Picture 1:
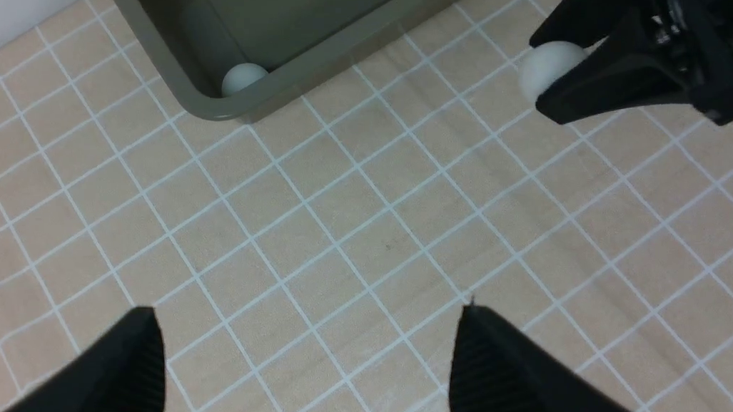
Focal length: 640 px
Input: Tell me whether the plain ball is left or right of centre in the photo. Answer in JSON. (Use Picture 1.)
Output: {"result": "right"}
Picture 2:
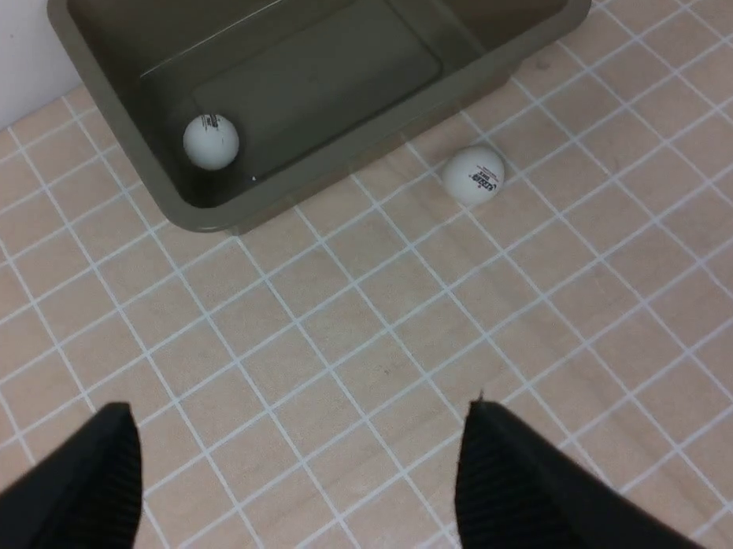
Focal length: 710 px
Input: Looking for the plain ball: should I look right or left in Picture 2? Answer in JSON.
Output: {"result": "left"}
